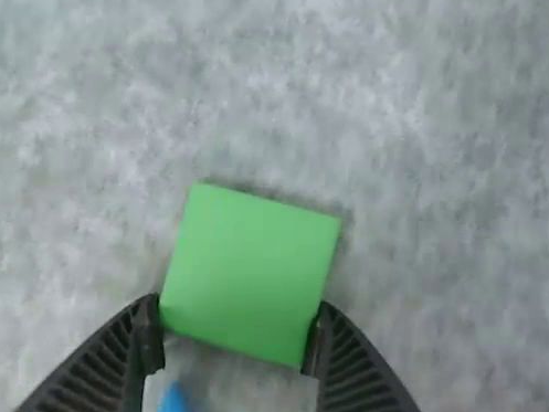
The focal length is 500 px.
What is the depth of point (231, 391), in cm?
12.4
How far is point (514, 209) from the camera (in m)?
0.123
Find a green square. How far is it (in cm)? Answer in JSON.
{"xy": [250, 277], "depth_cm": 11.4}
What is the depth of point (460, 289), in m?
0.123
